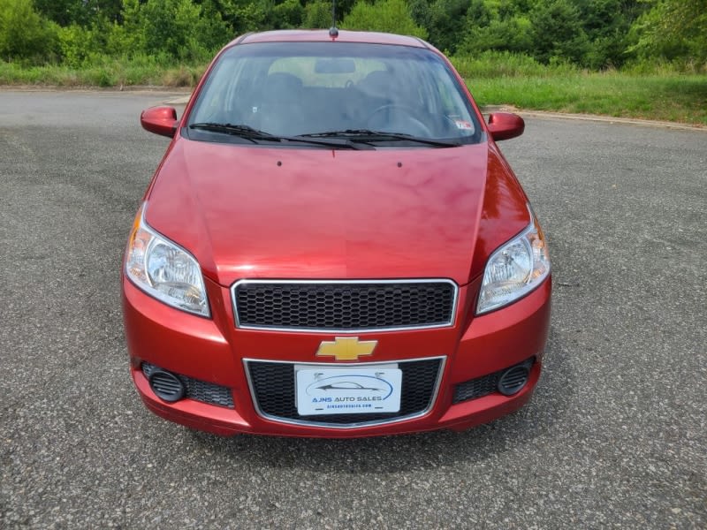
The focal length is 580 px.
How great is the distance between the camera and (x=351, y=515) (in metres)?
1.90

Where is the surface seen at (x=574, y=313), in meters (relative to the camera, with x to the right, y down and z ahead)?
(1.29, 0.28, 3.38)

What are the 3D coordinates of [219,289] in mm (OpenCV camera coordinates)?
(-418, 76, 1812)

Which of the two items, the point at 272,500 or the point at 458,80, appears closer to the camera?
the point at 272,500

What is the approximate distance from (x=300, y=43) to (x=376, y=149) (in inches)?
44.1

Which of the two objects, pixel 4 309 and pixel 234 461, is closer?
pixel 234 461

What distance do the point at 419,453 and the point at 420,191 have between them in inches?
39.2

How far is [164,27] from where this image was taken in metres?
29.2

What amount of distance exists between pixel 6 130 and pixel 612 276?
370 inches

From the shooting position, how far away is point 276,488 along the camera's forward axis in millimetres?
2010

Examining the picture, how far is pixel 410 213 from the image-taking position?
6.81 feet

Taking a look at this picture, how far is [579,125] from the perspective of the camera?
414 inches

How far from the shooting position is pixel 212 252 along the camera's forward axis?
1868 millimetres

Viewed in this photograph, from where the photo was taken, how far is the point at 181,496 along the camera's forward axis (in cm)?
196

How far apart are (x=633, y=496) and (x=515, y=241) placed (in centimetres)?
97

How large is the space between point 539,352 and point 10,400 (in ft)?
7.12

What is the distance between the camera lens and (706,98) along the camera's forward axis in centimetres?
1171

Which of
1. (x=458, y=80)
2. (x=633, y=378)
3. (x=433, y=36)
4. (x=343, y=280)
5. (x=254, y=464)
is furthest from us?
(x=433, y=36)

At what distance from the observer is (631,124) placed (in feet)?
35.0

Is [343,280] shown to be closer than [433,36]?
Yes

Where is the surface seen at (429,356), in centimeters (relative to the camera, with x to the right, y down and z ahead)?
(24, 29, 183)

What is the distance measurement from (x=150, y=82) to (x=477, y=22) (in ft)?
133

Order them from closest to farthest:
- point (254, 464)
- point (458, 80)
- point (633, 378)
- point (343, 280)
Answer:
point (343, 280), point (254, 464), point (633, 378), point (458, 80)
